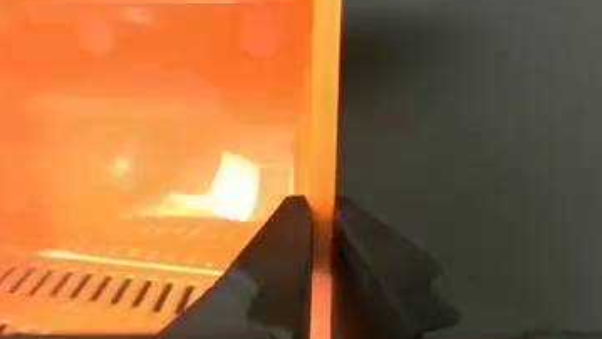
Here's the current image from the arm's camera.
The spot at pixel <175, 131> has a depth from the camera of 0.187 m.
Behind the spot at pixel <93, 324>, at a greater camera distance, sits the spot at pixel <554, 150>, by 0.035 m.
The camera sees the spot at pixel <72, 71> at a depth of 0.181 m.
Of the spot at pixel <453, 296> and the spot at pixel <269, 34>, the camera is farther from the spot at pixel <269, 34>.
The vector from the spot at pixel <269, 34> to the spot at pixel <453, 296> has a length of 0.123 m.
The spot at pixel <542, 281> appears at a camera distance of 0.232 m.
